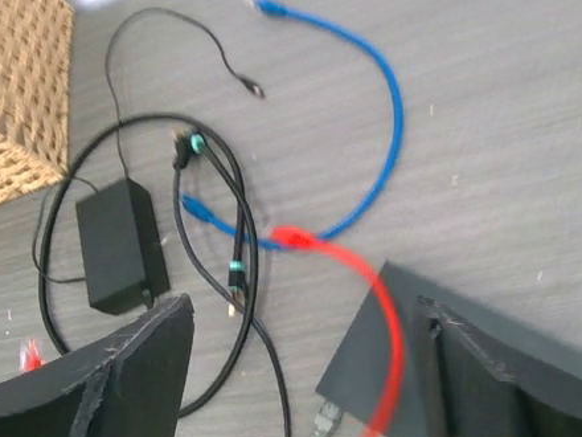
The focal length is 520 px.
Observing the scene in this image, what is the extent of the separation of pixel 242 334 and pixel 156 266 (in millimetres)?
103

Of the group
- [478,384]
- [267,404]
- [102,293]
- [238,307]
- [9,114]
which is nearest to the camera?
[478,384]

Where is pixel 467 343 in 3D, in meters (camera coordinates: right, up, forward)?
(0.039, -0.027, 0.110)

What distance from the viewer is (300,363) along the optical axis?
36.7 centimetres

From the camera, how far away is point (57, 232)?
0.525 metres

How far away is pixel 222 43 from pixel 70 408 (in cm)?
48.9

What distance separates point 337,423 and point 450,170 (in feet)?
0.640

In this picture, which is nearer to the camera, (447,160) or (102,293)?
(447,160)

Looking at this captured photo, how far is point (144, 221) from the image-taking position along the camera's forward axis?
449 millimetres

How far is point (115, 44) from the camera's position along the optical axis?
59.8 centimetres

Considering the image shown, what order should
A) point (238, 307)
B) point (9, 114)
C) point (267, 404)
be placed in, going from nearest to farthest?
point (267, 404), point (238, 307), point (9, 114)

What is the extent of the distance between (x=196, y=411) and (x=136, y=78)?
0.351 meters

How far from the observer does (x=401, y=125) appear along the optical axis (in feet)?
1.306

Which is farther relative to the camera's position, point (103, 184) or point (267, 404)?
point (103, 184)

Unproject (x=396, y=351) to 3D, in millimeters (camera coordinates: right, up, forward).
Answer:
(66, -83, 317)

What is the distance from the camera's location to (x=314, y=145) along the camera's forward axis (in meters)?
0.433

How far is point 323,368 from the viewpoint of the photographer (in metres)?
0.358

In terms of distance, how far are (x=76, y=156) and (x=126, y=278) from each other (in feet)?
0.668

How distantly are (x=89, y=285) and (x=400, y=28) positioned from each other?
1.096ft

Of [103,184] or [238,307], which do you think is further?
[103,184]

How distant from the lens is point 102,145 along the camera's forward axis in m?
0.544

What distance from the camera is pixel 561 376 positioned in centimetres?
8.8

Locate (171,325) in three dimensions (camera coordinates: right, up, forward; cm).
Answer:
(-3.1, -2.8, 13.5)
